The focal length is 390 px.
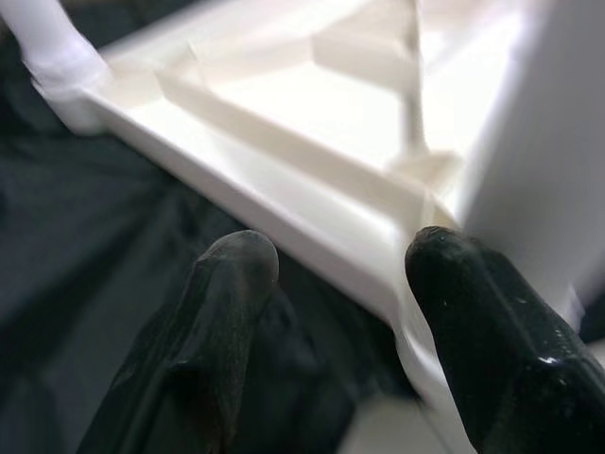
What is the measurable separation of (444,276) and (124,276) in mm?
187

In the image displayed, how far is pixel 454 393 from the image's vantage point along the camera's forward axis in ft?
0.244

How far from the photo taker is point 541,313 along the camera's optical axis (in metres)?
0.062

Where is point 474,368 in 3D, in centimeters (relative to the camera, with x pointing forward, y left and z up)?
(6.8, -2.9, -2.5)

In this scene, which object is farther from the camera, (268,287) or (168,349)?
(268,287)

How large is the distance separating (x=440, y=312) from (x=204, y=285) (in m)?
0.048

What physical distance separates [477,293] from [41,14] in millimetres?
303

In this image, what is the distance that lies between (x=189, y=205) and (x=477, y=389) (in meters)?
0.188

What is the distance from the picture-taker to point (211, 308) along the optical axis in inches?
2.58

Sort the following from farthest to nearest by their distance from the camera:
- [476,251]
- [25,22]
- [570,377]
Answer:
1. [25,22]
2. [476,251]
3. [570,377]

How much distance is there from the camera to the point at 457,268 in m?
0.075

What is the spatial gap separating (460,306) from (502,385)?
0.050ft

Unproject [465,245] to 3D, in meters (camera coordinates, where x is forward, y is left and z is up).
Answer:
(0.078, -0.032, -0.004)

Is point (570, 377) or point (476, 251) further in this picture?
point (476, 251)

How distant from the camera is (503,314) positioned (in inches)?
2.47

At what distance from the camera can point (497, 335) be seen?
0.204 feet

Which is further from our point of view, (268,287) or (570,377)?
(268,287)

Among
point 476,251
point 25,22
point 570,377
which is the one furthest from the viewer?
point 25,22

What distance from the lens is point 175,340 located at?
0.061 metres

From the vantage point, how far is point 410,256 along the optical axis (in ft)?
0.306

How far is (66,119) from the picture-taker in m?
0.275

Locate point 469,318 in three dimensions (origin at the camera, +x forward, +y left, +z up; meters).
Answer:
(0.069, -0.029, -0.016)
